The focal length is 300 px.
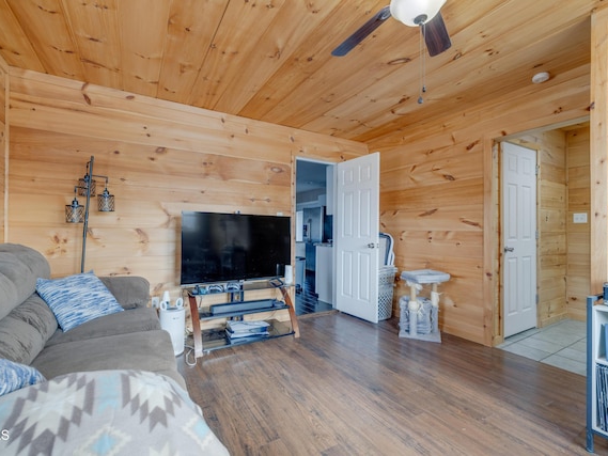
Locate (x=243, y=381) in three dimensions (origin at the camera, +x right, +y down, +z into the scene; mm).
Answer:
(-448, 1128, 2150)

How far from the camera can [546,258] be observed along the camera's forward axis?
3687mm

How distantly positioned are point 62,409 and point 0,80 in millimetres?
2961

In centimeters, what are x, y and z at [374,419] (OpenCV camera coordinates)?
(42, 113, 176)

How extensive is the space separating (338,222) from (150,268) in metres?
2.39

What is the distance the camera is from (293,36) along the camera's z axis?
6.53ft

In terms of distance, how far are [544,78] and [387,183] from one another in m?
1.90

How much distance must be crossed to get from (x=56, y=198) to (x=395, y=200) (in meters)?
3.67

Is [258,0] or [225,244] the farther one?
[225,244]

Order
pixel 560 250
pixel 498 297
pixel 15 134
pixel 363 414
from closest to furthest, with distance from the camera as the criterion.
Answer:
pixel 363 414
pixel 15 134
pixel 498 297
pixel 560 250

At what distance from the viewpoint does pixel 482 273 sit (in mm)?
3013

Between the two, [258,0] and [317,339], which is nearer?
[258,0]

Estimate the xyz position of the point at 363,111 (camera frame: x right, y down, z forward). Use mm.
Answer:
(641, -1254, 3208)

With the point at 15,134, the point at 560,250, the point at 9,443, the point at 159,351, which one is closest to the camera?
the point at 9,443

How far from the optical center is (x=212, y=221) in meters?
2.83

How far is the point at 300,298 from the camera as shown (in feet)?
16.0

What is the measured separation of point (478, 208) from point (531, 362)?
144cm

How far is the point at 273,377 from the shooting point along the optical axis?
2.22m

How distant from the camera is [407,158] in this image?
12.5 feet

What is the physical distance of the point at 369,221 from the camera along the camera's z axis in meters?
3.62

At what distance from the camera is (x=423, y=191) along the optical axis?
3.60 metres

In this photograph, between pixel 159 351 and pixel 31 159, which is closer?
pixel 159 351

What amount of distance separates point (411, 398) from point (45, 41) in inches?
138
